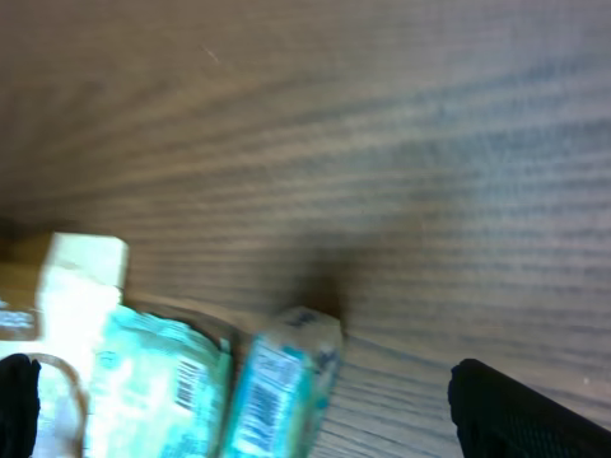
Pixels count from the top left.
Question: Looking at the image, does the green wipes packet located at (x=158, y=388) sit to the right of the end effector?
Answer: no

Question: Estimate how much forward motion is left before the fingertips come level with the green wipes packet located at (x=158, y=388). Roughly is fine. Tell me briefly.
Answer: Approximately 8 cm.

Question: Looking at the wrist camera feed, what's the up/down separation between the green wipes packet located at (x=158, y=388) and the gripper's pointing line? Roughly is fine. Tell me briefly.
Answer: 9 cm down in the wrist view.

